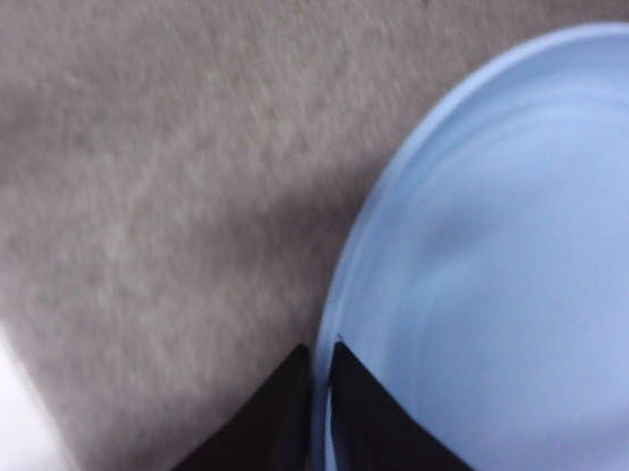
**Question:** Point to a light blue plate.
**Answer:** column 512, row 288

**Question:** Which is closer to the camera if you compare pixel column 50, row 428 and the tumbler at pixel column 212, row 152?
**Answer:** no tumbler in this image

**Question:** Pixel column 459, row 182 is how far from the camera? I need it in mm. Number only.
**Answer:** 151

